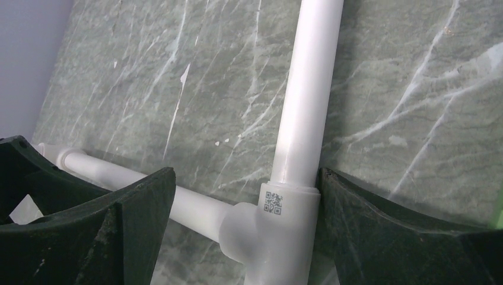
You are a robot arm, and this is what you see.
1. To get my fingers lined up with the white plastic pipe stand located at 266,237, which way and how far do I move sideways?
From here, 1.1 centimeters right.
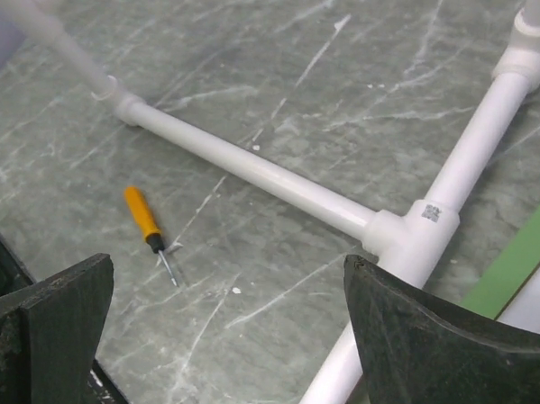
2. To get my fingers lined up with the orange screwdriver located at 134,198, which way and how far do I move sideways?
From here, 10.6 centimeters left.
